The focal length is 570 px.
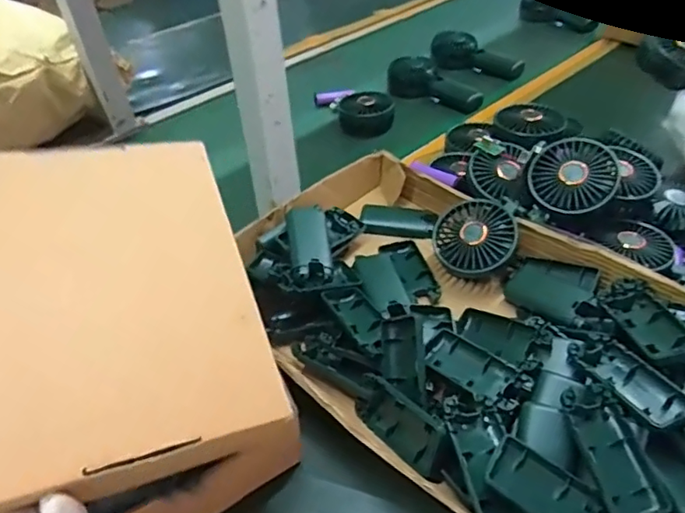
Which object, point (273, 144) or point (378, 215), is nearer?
point (273, 144)

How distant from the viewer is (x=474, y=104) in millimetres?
923

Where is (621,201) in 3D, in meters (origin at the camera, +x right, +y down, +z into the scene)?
(0.302, -0.059, 0.620)

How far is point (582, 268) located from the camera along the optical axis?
1.894ft

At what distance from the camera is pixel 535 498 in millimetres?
407

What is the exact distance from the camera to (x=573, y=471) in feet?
1.399

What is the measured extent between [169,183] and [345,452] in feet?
0.873

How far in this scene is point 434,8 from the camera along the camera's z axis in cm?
126.4

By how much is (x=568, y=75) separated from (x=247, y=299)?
862 mm

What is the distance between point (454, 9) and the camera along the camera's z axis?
1.258 m

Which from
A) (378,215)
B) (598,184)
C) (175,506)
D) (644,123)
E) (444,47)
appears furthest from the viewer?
(444,47)

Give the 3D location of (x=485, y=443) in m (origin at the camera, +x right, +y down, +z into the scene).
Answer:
(0.109, 0.143, 0.436)

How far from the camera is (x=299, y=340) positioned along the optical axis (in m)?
0.549

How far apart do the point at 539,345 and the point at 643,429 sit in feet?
0.330

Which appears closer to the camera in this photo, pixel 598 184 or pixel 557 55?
pixel 598 184

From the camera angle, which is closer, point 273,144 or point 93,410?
point 93,410

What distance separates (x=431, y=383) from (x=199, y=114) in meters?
0.694

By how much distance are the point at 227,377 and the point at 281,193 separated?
33.1 cm

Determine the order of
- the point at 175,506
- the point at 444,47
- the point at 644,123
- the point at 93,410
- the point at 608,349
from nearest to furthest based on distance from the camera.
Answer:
the point at 93,410 → the point at 175,506 → the point at 608,349 → the point at 644,123 → the point at 444,47

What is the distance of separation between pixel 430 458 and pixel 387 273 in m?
0.210

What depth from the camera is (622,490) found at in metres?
0.399

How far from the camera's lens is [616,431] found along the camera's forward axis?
0.421m

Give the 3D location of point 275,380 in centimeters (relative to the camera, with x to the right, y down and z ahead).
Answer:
(-4.0, 7.5, 34.3)
